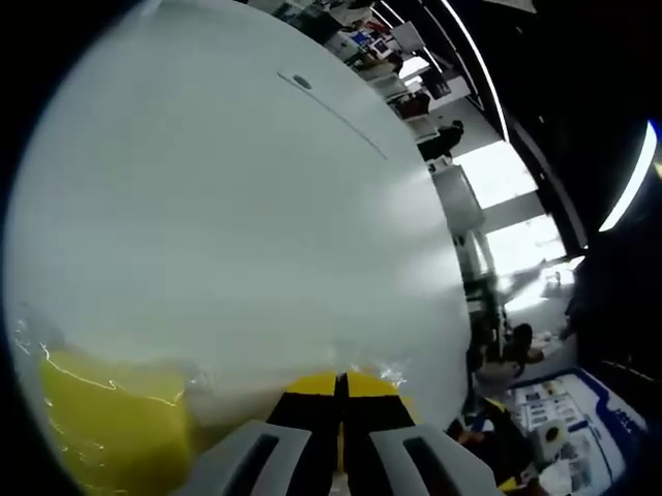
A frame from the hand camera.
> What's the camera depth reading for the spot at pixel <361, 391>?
Looks like 0.086 metres.
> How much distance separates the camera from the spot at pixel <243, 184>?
The camera is 0.147 metres from the spot at pixel <243, 184>.
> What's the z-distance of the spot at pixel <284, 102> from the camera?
The camera is 0.214 metres from the spot at pixel <284, 102>.
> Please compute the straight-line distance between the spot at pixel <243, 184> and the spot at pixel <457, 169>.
It's about 1.535 metres.
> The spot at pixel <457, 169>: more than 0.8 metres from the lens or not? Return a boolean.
true
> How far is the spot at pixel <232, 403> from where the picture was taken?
I'd say 0.098 metres.
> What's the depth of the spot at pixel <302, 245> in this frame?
0.177 metres or so.
